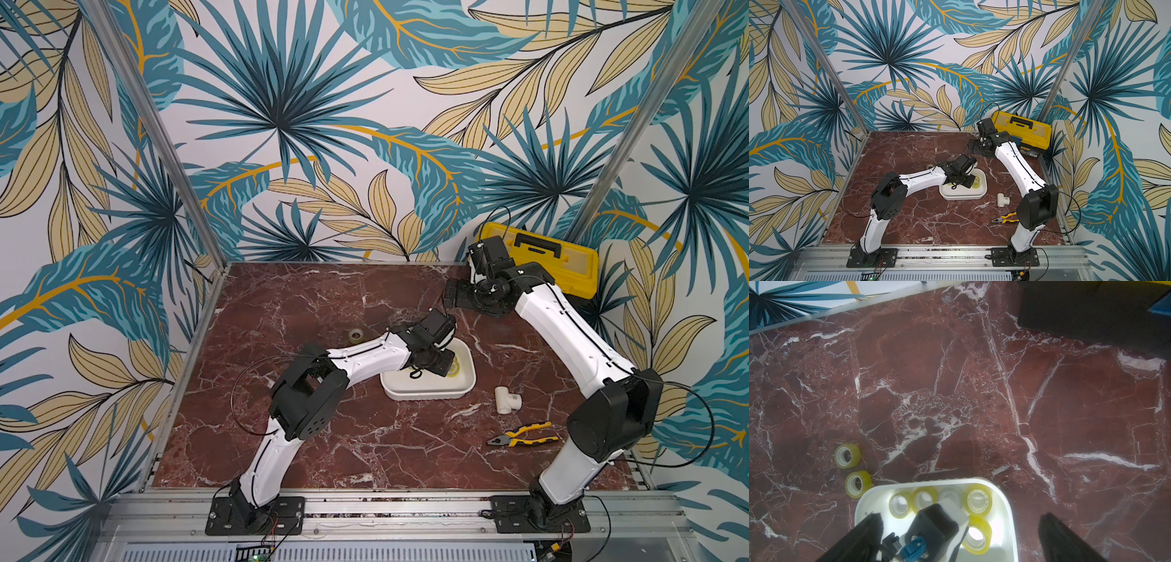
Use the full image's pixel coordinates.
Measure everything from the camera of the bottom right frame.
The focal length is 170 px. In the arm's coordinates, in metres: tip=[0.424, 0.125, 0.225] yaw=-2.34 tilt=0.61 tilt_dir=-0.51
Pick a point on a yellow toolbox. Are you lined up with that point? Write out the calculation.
Yellow toolbox: pixel (1086, 312)
Where the gripper would land if it went straight down: (978, 478)
Offset right in the image ≈ 0.144 m
Offset up in the image ≈ 0.205 m
Image right, in the arm's axes = (cos(yaw), sin(yaw)) = (cos(-2.34), sin(-2.34)) = (-0.696, -0.718)
Image up, in the arm's axes = (-sin(yaw), cos(yaw)) = (0.718, -0.696)
Move = offset right × image right + offset up × image up = 0.144 × (-0.696, -0.718) + 0.205 × (0.718, -0.696) = (0.047, -0.246) m
New position = tip + move = (0.424, 0.125) + (0.047, -0.246) = (0.471, -0.121) m
Length of the move = √(0.047² + (-0.246)²) = 0.250 m
Lined up (within 0.02 m)? 0.250 ≥ 0.02, so no
